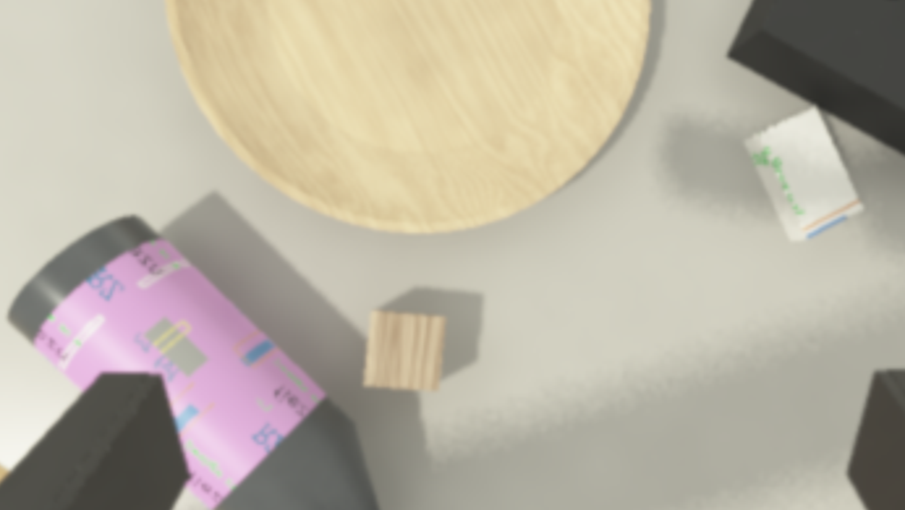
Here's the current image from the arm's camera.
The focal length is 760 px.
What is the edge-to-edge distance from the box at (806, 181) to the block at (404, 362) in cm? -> 18.4 cm
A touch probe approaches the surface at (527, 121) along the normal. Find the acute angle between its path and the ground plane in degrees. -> 68 degrees
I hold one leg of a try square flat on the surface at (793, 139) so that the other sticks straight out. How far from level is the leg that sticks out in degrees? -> 90 degrees
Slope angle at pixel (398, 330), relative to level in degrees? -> 0 degrees
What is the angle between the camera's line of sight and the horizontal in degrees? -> 85 degrees
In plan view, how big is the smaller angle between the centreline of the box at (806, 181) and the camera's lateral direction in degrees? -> 63 degrees
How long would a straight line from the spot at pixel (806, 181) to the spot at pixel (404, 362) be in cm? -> 22.4 cm
